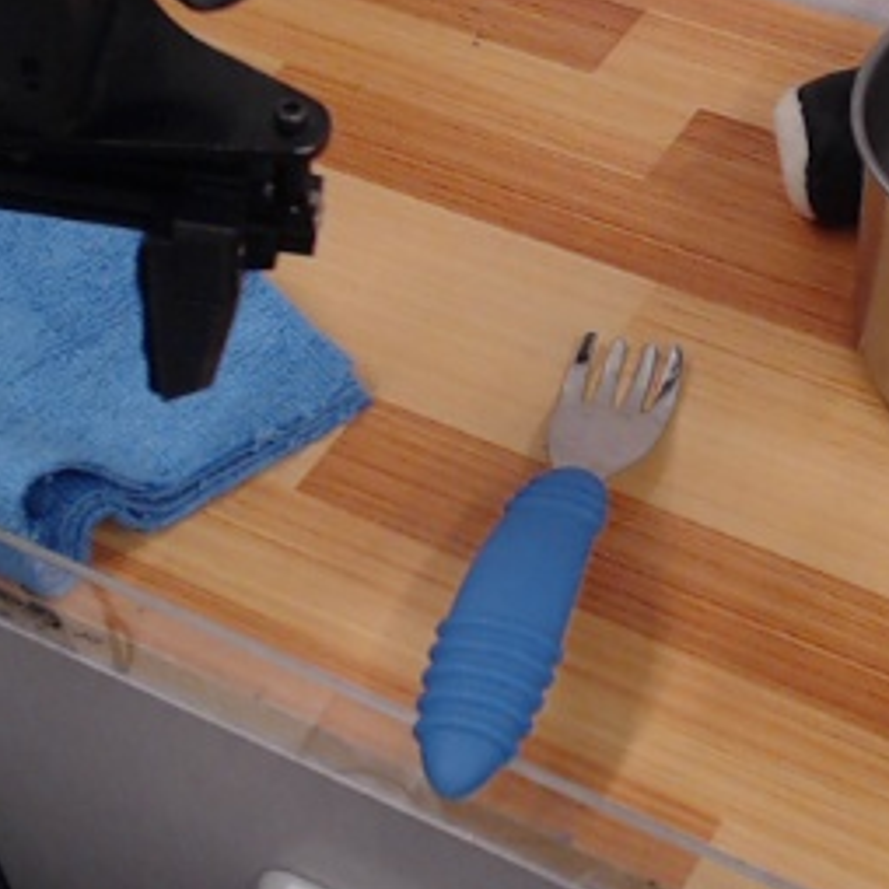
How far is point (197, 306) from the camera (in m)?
0.359
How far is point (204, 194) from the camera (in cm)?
34.7
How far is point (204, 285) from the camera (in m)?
0.354
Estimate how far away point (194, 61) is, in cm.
34.6
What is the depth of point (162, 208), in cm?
34.9
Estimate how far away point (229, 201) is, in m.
0.347
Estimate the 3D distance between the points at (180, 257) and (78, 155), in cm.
2.5
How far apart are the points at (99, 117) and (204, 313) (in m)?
0.041
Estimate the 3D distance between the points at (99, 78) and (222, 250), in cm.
3.3
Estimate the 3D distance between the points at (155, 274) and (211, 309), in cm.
1.2
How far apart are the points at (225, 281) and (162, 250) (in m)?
0.012
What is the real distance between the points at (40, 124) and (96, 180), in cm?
2.3
